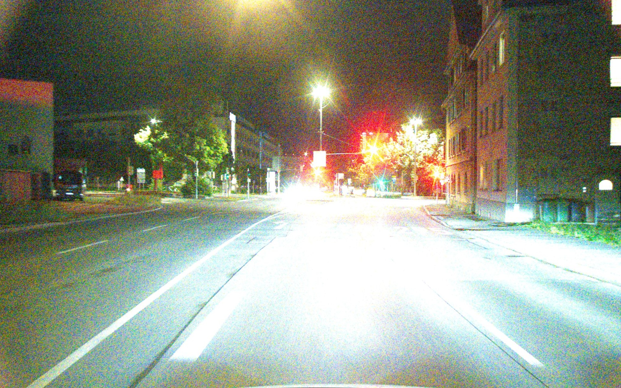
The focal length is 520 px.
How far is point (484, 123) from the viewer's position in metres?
32.2

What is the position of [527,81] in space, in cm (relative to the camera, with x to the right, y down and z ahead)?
(1040, -510, 2564)

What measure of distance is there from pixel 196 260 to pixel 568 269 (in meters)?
7.77

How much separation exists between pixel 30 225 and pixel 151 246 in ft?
19.9

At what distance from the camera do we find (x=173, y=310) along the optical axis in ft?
21.7

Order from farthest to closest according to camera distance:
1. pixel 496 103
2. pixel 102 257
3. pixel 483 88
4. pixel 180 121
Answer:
1. pixel 180 121
2. pixel 483 88
3. pixel 496 103
4. pixel 102 257

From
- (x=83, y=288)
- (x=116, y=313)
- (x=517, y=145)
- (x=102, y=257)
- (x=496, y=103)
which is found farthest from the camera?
(x=496, y=103)

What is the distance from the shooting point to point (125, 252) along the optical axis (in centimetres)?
1202

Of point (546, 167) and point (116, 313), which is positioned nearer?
point (116, 313)

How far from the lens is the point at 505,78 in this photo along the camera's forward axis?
86.8 ft

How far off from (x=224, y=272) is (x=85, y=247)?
16.5ft

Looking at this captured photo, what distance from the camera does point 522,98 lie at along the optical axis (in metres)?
25.7

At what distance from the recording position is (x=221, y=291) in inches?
309

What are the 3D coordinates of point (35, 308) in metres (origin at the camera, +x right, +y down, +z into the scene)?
(-3.47, 1.39, 6.48)

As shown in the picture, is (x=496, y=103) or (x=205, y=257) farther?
(x=496, y=103)

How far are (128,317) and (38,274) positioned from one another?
11.8 feet

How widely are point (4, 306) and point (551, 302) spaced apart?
7.36 metres

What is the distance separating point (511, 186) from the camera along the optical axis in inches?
1016

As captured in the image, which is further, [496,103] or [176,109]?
[176,109]

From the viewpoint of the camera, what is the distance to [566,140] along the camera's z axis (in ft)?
83.4

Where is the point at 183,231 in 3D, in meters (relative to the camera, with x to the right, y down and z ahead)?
(-4.53, 1.34, 17.85)

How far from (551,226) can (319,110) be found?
44676mm

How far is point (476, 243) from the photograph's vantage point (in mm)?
16057
